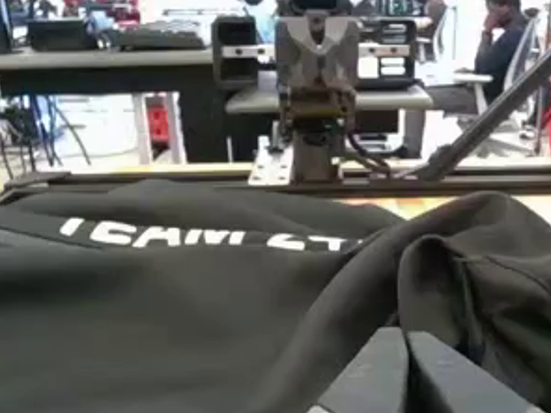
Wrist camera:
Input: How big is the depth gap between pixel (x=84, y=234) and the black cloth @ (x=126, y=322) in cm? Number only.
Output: 10.1
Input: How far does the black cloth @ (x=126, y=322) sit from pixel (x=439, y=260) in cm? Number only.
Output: 15.9
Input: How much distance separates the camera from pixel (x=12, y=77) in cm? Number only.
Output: 121.3
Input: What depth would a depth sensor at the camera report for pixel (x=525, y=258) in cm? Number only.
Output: 27.4
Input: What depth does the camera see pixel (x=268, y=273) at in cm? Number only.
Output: 33.6
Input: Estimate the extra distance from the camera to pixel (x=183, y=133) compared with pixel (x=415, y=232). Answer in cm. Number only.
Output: 95.6
